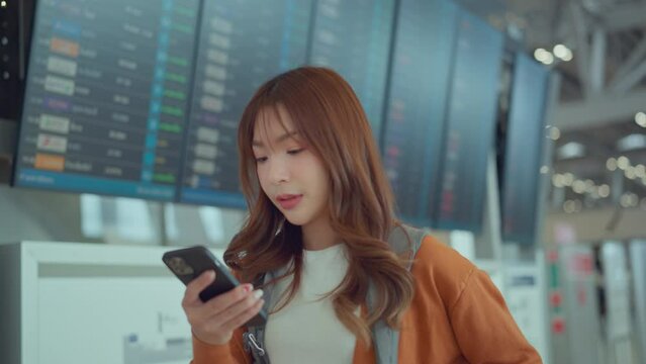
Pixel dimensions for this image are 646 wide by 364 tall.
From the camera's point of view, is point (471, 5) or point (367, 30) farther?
point (471, 5)

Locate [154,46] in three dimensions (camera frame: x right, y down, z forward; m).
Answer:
(-0.55, -0.44, 2.52)

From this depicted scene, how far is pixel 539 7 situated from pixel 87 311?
9.36 m

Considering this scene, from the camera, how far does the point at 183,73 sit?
104 inches

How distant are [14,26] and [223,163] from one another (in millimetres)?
844

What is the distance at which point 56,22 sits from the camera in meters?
2.23

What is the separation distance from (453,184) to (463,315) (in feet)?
9.46

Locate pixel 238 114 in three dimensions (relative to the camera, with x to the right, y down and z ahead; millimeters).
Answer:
(-309, -244, 2834)

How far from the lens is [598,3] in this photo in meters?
10.3

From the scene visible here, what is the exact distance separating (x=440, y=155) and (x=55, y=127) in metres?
2.37

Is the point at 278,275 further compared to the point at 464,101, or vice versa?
the point at 464,101

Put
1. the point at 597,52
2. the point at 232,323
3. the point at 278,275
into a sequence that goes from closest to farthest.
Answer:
the point at 232,323
the point at 278,275
the point at 597,52

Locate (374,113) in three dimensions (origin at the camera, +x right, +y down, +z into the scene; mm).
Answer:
(239, -317, 3617)

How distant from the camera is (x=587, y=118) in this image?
1113cm

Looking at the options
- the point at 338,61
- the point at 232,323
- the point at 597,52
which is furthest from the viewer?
the point at 597,52

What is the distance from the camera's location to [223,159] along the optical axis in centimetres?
278

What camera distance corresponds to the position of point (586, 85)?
1092cm

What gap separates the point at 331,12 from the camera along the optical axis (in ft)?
10.8

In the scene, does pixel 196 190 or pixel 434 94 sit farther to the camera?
pixel 434 94

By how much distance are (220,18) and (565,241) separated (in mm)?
9952

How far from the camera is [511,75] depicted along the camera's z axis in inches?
198

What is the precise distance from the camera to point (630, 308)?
8711mm

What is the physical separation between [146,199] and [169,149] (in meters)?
0.20
